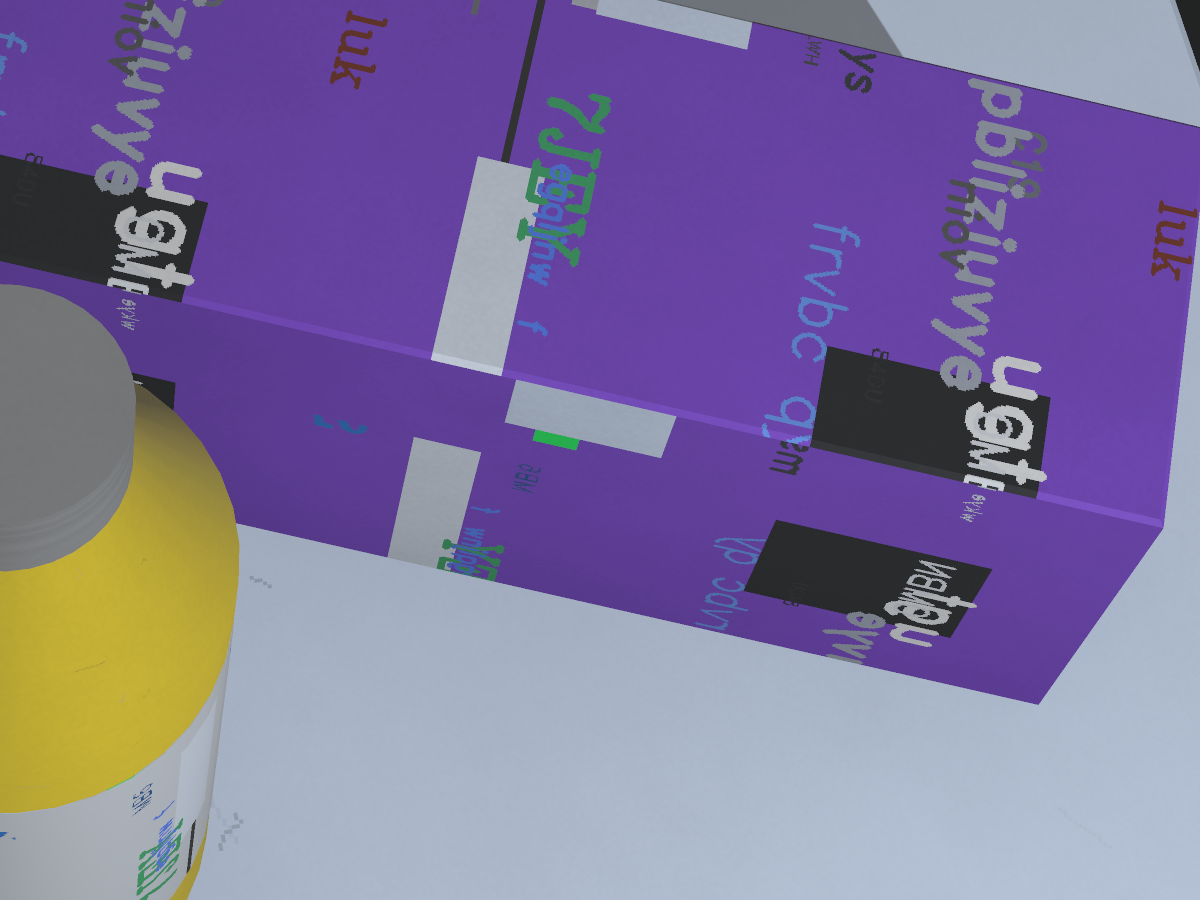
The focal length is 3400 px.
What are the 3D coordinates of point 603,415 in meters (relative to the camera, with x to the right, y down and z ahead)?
(0.000, -0.005, 0.474)

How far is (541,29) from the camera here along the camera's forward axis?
494mm

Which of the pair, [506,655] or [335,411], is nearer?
[335,411]

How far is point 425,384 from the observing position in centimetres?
47.5

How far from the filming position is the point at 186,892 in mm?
496

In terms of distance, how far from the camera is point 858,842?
520 mm

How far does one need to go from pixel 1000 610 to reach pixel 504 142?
0.102m

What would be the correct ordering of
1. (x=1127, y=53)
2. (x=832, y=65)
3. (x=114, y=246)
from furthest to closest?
(x=1127, y=53)
(x=832, y=65)
(x=114, y=246)

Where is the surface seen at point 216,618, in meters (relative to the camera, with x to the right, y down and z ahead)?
(-0.047, 0.021, 0.415)

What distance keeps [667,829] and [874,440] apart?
0.079 meters

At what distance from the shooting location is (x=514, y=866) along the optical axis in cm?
51.0

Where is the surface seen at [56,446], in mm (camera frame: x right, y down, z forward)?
(-61, 0, 378)

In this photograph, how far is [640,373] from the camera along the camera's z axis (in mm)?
472

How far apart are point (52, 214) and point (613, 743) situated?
4.79 inches

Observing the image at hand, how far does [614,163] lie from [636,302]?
0.074 feet

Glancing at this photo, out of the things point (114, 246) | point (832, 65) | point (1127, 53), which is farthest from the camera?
point (1127, 53)

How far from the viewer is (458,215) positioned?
0.478 metres

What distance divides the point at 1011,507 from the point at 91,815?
0.137 meters

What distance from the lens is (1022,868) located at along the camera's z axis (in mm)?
522

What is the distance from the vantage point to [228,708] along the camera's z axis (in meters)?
0.515

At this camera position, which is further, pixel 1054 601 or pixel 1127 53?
pixel 1127 53

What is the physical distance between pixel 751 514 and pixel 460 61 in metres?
0.078

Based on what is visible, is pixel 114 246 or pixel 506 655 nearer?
pixel 114 246
